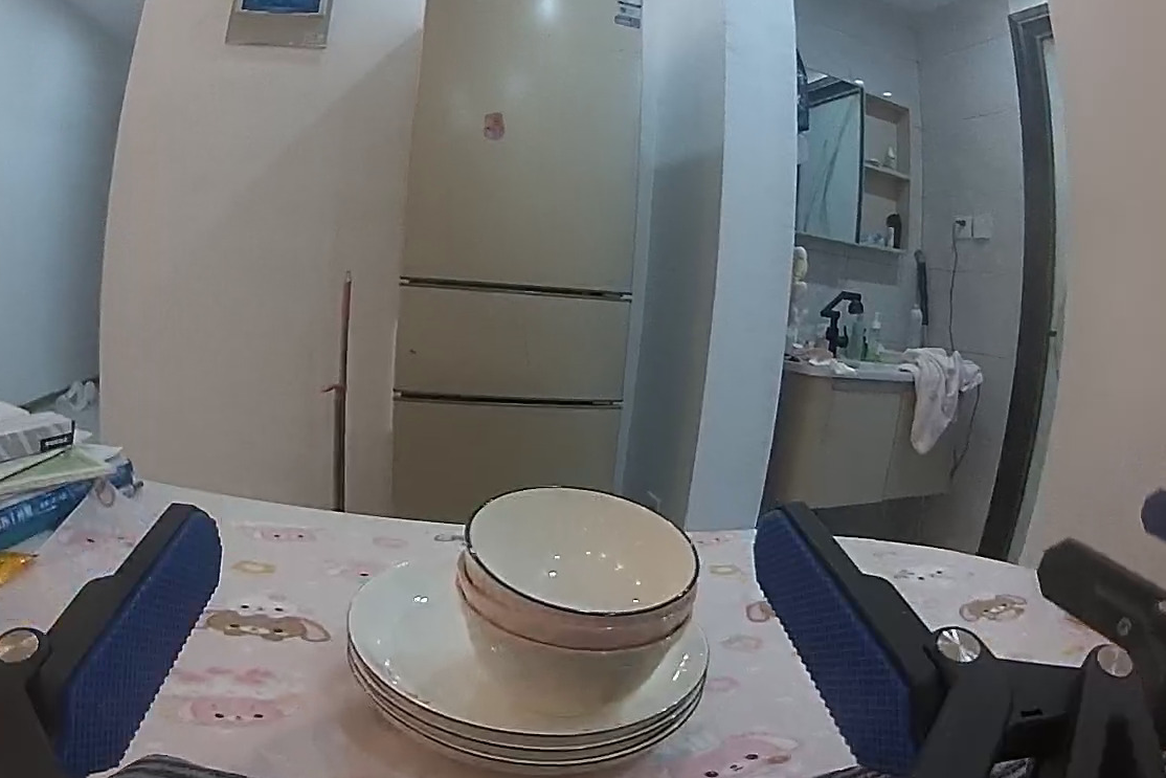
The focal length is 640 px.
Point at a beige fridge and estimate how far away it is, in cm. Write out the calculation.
Position in the image: (528, 112)
Edges: (405, 227), (634, 242)
Span in pixels = √((634 − 405)² + (242 − 227)²) = 229 px
Actual span ≈ 51.8 cm
Distance = focal length × actual span ÷ span in pixels = 640 × 51.8 ÷ 229 = 144.8 cm
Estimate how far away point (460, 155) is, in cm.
137.5
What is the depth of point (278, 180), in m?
1.793
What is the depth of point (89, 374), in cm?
363.7
